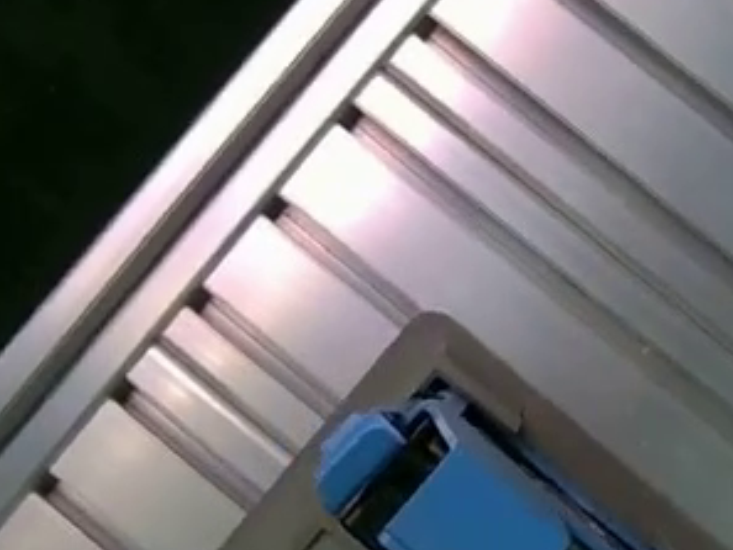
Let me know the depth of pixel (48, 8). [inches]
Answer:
Pixel (48, 8) sits about 47.4 in away.
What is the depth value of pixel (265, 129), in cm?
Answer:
Maybe 34.8 cm.
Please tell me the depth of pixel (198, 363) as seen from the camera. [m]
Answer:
Pixel (198, 363) sits about 0.337 m away.
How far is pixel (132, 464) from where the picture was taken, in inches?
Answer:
It's about 13.3 in away.
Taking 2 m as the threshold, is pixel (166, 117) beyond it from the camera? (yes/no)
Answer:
No.
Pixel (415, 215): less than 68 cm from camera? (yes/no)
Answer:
Yes.
